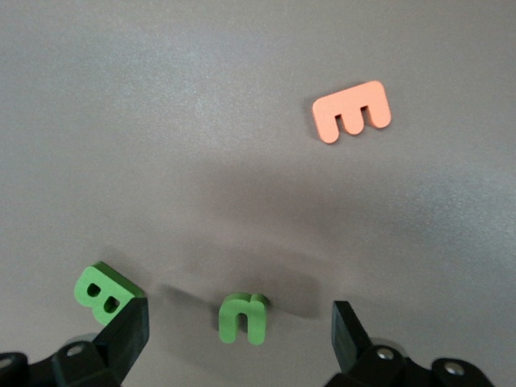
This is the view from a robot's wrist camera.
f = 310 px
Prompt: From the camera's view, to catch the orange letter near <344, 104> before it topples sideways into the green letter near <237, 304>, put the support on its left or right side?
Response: left

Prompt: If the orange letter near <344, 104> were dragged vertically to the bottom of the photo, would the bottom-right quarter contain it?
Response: yes

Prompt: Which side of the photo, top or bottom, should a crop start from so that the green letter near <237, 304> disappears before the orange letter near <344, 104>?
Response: bottom

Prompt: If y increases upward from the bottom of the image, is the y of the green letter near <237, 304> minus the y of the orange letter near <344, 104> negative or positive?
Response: negative

